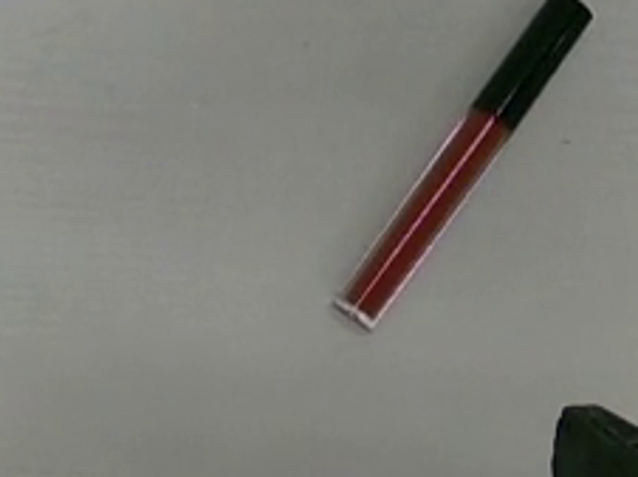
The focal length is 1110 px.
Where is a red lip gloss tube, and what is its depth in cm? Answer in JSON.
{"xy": [563, 18], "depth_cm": 29.0}
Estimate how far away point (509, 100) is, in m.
0.29
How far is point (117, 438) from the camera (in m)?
0.30
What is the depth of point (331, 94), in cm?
29.3
